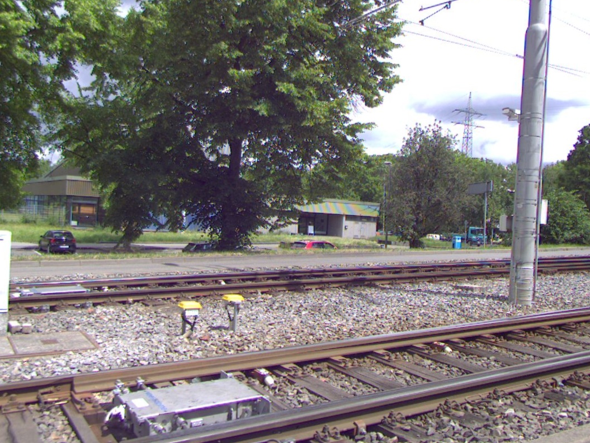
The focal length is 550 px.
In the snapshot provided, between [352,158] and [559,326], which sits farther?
[352,158]

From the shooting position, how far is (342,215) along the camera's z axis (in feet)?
224

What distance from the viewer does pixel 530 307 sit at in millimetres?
9144

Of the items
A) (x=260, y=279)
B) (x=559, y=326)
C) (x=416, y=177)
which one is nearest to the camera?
(x=559, y=326)

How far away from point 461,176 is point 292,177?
13066 millimetres

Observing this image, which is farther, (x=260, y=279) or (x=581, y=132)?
(x=581, y=132)

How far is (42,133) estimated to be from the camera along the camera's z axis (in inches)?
768

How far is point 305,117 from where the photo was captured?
55.0 feet

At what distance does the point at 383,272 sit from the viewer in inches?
464

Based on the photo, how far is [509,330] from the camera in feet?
24.0

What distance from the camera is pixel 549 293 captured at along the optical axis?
34.1 ft

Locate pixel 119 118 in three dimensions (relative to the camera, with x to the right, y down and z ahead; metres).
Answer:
(-6.41, -3.60, 19.66)

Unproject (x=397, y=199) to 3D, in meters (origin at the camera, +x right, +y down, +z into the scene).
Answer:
(6.01, -1.28, 33.09)

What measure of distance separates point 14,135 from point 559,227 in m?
27.1

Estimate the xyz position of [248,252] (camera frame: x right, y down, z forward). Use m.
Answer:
(-1.49, 0.95, 17.33)

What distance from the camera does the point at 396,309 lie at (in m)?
8.49

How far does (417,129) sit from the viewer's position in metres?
34.1

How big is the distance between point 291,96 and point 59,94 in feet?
27.8

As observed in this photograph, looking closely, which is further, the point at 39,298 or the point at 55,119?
the point at 55,119

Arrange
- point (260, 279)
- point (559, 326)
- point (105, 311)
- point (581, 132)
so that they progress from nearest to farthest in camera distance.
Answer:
point (105, 311)
point (559, 326)
point (260, 279)
point (581, 132)

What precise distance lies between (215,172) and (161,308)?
1346 cm

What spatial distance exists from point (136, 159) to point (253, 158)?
1006 cm

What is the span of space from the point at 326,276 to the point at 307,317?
135 inches
